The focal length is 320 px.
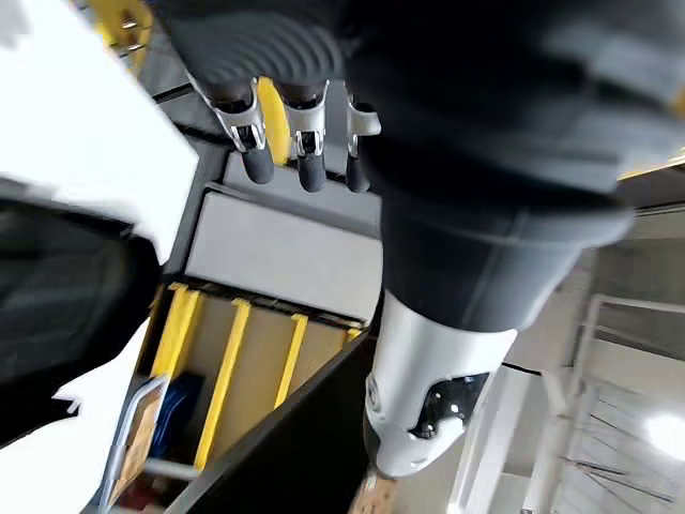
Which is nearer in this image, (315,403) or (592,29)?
(592,29)

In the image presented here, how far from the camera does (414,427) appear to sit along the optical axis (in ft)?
0.242

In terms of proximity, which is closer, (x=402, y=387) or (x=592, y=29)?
(x=592, y=29)

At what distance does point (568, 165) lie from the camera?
46mm

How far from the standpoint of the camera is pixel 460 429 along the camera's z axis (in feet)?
0.237

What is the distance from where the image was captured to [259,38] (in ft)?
0.206

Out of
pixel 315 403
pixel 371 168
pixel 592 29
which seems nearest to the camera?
pixel 592 29

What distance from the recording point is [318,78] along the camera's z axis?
0.070 m

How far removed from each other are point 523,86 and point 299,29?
39mm

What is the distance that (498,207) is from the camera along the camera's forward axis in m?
0.046

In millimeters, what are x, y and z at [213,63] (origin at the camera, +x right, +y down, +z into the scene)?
(-31, -46, 74)

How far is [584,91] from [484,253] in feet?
0.078

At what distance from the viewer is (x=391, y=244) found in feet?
0.197

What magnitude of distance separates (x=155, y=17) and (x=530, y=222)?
0.079 m

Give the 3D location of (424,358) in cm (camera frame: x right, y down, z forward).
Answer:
(1.4, 1.8, 6.2)

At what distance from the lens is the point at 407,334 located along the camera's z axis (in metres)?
0.063

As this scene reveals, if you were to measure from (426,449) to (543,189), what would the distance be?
0.062 metres

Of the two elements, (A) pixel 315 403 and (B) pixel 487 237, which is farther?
(A) pixel 315 403

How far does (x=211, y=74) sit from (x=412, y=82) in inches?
2.24

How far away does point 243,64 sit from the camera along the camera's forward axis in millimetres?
74

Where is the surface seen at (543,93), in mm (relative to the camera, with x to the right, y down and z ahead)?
(24, -22, 41)

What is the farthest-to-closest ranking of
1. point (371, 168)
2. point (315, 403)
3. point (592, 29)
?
1. point (315, 403)
2. point (371, 168)
3. point (592, 29)

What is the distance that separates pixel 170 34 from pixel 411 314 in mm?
75
